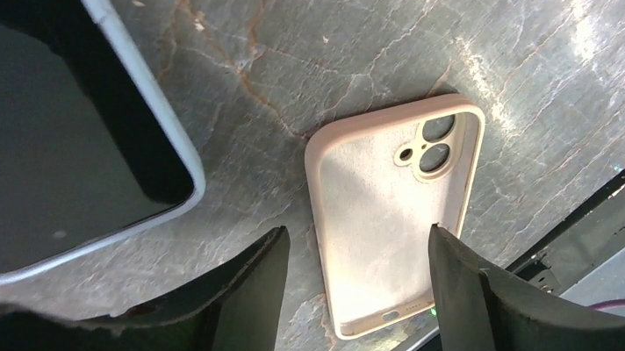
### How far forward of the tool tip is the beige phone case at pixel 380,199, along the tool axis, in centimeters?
2.6 centimeters

